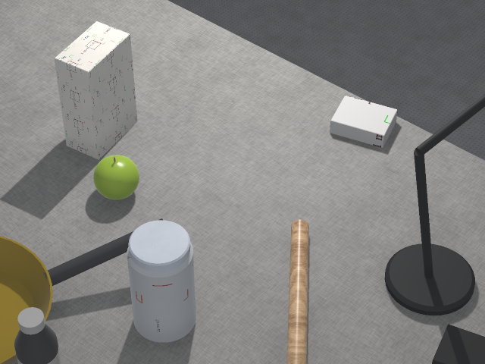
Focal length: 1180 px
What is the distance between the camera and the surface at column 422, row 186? 1.42 metres
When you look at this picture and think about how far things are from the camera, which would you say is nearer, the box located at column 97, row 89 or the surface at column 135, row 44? The box located at column 97, row 89
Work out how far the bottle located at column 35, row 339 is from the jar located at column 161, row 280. 0.17 metres
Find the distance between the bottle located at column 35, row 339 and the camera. 1.37 metres
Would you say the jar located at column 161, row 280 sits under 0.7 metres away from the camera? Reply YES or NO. NO
